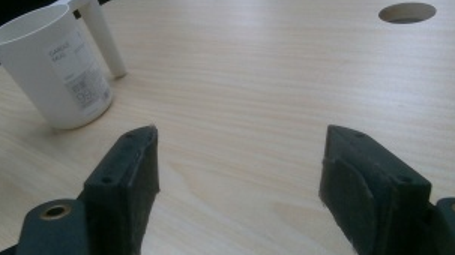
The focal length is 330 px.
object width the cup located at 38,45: 6.6 cm
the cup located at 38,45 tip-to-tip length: 11.5 cm
